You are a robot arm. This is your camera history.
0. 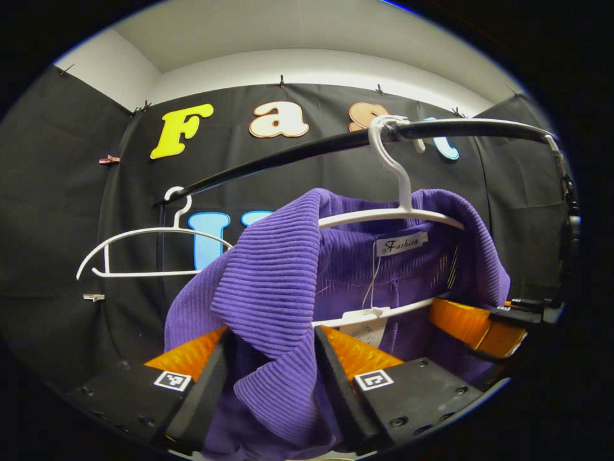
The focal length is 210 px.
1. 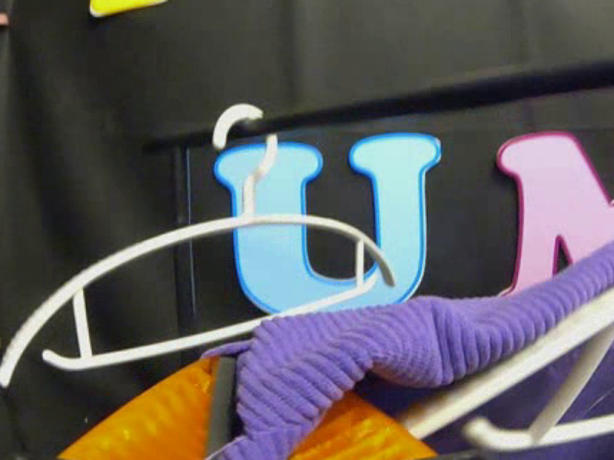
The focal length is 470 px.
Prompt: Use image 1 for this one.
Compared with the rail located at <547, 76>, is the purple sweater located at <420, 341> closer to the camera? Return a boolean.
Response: true

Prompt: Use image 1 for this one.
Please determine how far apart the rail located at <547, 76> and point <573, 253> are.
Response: 0.492m

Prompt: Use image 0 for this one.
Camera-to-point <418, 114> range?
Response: 0.741m

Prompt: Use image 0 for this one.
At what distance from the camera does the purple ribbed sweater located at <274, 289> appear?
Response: 0.092m

